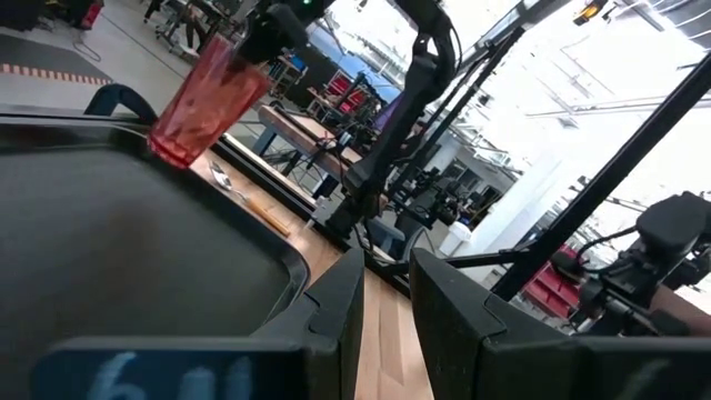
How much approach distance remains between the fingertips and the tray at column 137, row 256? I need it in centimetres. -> approx. 21.9 cm
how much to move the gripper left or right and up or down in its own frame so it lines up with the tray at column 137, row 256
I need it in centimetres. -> 23.1 cm left; 11.6 cm down
